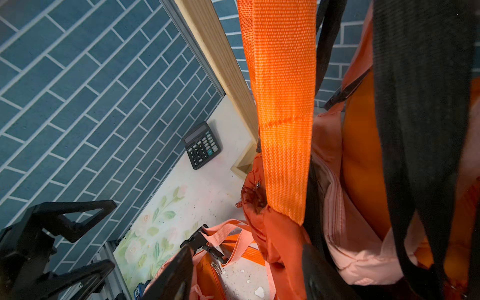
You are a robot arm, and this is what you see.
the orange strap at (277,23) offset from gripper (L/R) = Right by 1.6 cm
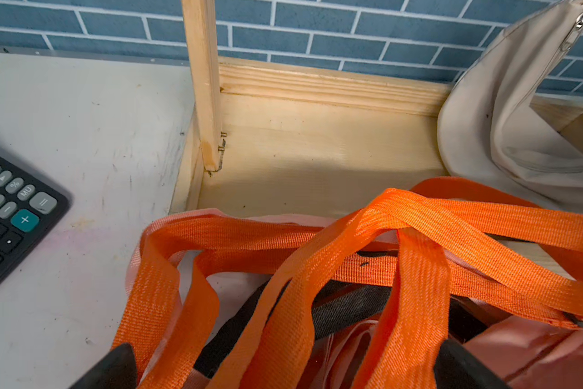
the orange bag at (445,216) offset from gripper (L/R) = Right by 11.8 cm
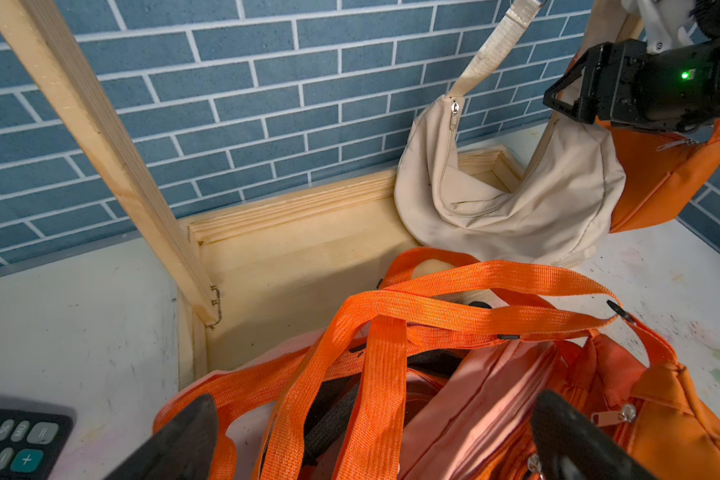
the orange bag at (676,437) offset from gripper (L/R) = Right by 17.3 cm
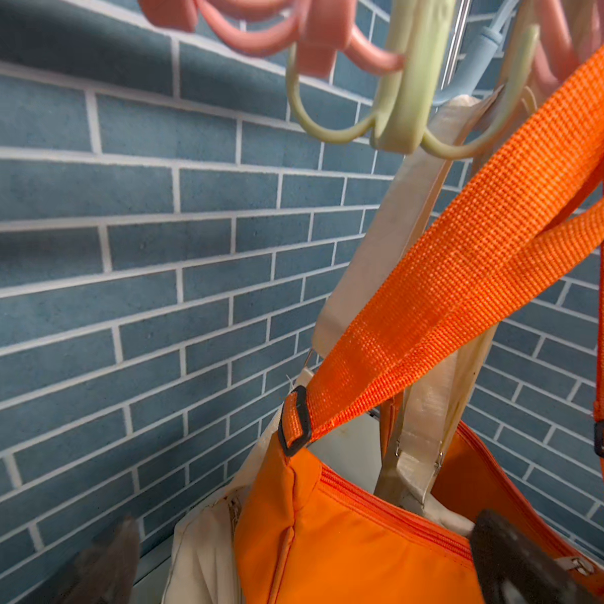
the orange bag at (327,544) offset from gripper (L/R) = Right by 1.6 cm
